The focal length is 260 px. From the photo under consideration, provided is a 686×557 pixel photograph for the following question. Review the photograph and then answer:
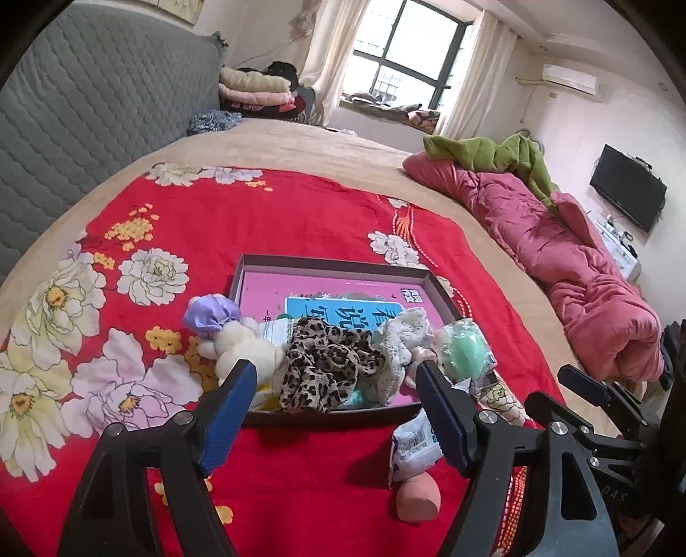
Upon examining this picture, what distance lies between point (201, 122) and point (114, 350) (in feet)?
4.00

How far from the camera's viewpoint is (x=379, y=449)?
8.54 inches

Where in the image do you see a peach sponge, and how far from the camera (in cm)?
(418, 497), 16.4 cm

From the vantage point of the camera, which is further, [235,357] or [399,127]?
[399,127]

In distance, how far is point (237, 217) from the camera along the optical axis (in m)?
0.43

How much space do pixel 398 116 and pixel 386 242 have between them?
104.35 inches

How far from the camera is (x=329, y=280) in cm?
38.7

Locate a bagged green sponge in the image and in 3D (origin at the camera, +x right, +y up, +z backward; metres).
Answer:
(464, 349), at (0.135, -0.059, -0.255)

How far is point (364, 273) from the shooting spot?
15.88 inches

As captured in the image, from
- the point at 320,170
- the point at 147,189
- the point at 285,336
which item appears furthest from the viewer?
the point at 320,170

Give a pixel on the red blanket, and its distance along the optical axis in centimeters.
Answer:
(266, 223), 44.4 centimeters

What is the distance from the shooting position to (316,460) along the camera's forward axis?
19.6 cm

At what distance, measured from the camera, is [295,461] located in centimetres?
19.0

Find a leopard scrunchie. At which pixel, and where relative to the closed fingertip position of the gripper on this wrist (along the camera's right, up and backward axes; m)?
(330, 368), offset (-0.006, -0.022, -0.066)

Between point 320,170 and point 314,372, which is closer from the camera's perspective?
point 314,372

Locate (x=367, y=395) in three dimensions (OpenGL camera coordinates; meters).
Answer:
(0.026, -0.090, -0.223)

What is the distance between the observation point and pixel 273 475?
0.17 metres

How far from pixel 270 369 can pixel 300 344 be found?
34mm

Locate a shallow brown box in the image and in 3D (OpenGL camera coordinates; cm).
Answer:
(335, 262), at (-0.5, 4.6, -38.5)

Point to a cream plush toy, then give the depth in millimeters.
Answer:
[244, 347], 207 millimeters

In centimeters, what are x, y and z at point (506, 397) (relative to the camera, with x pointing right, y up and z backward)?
(21.7, -13.4, -27.3)

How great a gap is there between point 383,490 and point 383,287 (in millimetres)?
292

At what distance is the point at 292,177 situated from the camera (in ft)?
1.94
